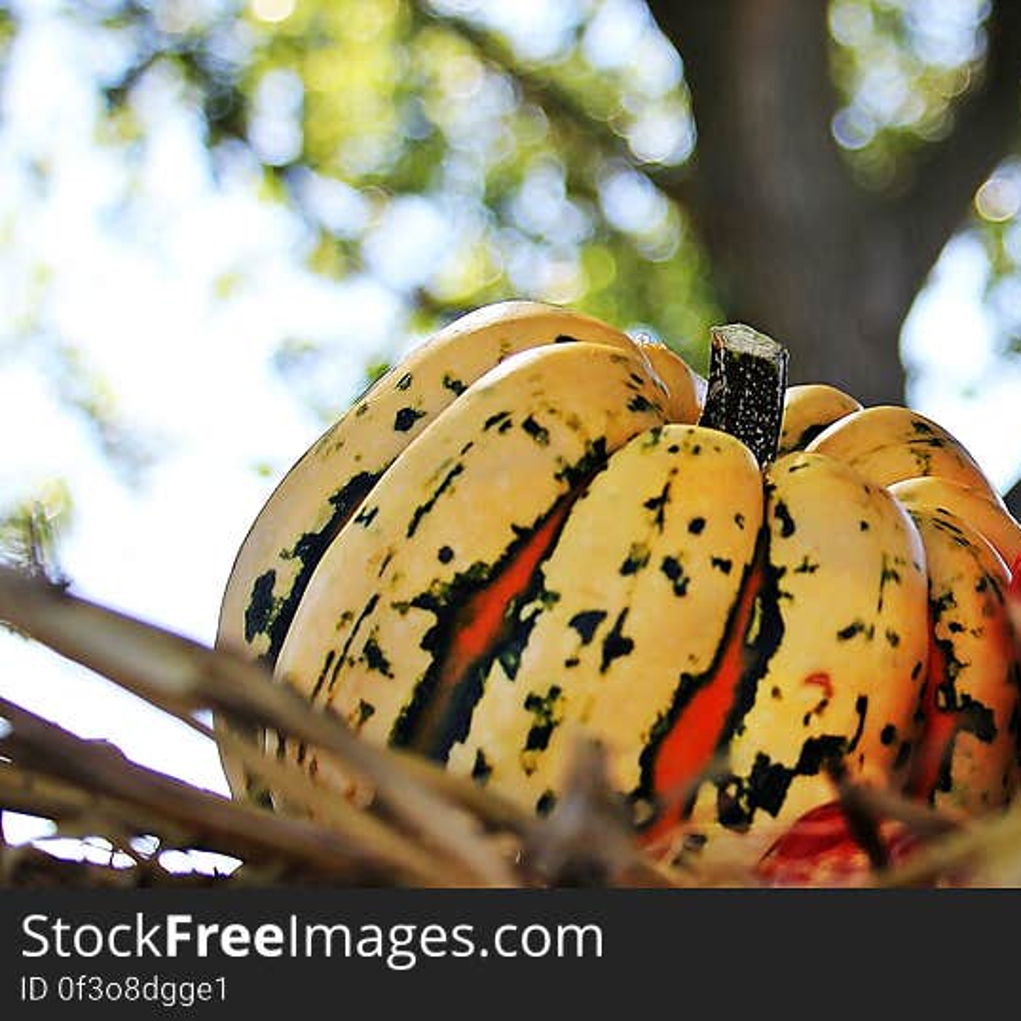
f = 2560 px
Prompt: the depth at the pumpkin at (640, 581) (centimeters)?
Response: 47.6 cm

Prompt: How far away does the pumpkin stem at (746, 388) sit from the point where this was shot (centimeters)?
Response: 54.4 cm

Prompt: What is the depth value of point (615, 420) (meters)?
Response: 0.519 m

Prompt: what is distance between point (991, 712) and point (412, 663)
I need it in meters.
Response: 0.114 m

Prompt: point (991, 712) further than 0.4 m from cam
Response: yes

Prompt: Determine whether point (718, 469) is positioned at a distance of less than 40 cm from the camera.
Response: no

